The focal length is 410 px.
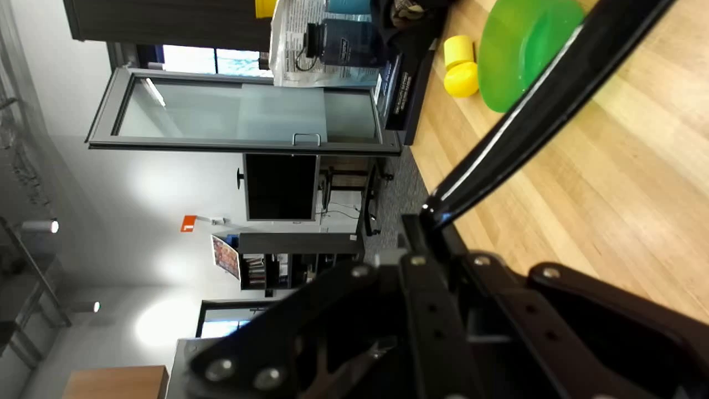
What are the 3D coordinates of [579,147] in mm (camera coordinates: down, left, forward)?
(-46, -199, 360)

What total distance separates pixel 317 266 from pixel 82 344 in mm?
2813

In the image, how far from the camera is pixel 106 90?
3233 millimetres

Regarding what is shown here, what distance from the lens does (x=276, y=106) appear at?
385.2cm

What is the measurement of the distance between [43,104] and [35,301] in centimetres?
216.7

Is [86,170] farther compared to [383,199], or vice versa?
[383,199]

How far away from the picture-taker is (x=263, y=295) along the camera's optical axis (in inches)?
217.12

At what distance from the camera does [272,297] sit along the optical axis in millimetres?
5505

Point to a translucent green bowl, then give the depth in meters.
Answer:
[501,61], 0.436 meters

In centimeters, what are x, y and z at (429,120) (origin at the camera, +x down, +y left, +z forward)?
(-13.9, -13.0, 71.6)

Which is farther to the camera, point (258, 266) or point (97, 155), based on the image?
point (258, 266)

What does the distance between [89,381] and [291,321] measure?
3.174 m

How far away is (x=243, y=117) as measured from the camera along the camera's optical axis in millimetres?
3648

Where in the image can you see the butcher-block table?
(626,183)

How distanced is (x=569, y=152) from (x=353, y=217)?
511.3 centimetres

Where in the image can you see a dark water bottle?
[348, 44]

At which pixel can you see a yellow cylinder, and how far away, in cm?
[459,51], 53.8 cm

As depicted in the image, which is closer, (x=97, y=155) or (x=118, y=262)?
(x=97, y=155)

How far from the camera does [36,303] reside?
426.9 cm

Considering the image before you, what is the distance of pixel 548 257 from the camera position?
1.313ft

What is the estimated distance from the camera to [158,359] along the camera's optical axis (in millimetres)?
4643
